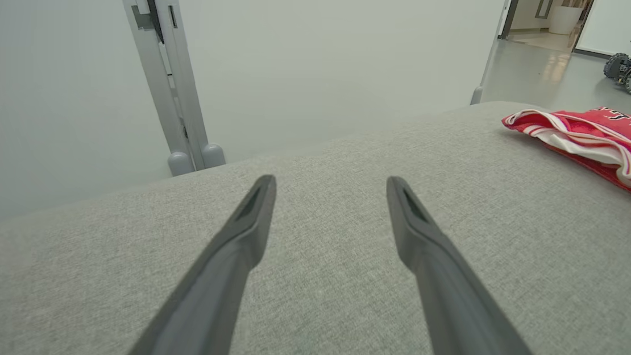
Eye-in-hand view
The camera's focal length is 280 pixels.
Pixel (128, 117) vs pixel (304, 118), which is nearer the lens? Pixel (128, 117).
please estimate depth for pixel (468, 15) Approximately 78.1 centimeters.
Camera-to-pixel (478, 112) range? Approximately 43.7 centimeters.
